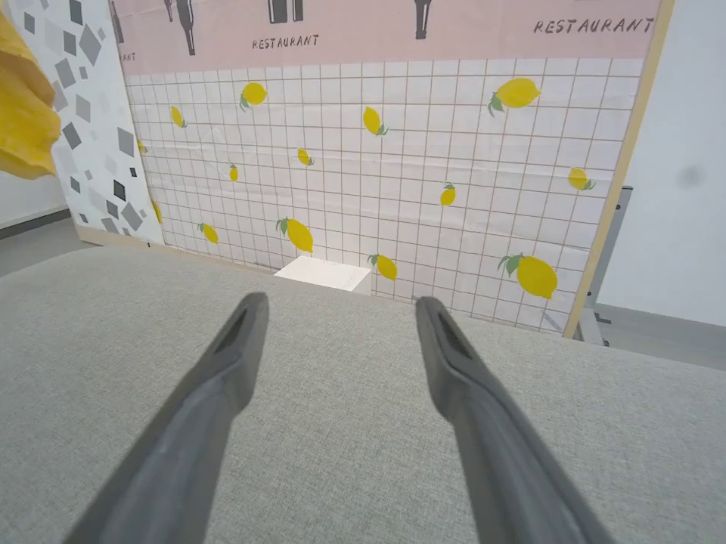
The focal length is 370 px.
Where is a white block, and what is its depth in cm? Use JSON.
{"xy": [313, 270], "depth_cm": 97.4}
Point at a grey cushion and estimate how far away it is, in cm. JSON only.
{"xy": [7, 387], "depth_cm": 29.6}
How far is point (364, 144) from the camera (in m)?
0.837
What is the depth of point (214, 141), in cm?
101.8
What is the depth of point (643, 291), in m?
0.847
